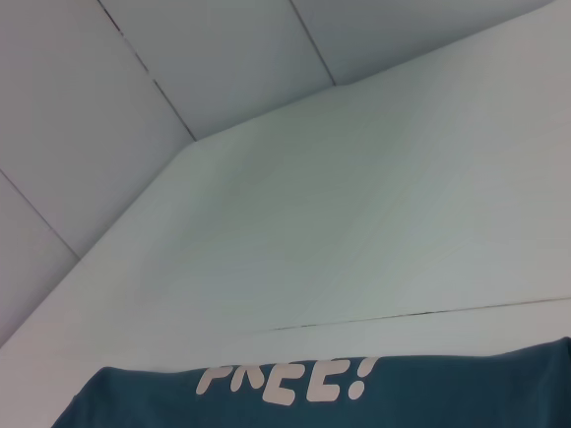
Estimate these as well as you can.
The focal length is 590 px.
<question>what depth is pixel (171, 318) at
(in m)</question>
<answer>0.671 m</answer>
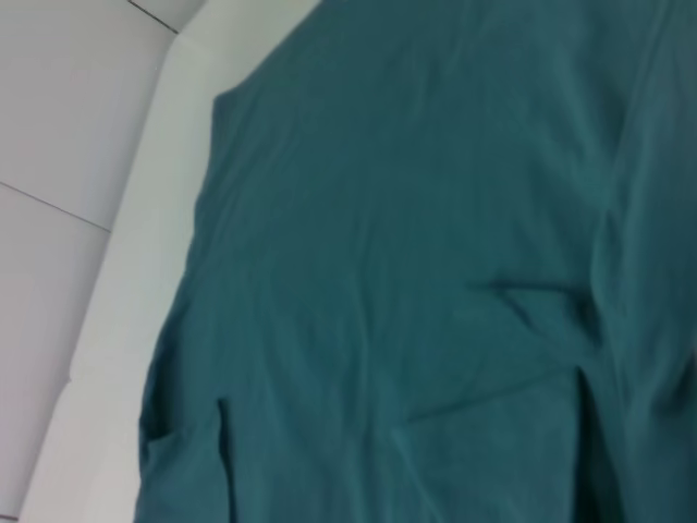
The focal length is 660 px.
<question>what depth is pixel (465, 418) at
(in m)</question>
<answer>0.291 m</answer>
